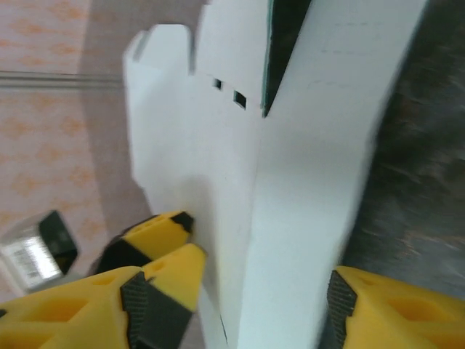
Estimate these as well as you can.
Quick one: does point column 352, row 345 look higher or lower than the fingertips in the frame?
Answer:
Lower
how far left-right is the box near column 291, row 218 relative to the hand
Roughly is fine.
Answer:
Right: 1 in
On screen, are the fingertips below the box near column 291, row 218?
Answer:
Yes
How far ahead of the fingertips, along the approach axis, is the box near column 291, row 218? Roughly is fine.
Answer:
2 in
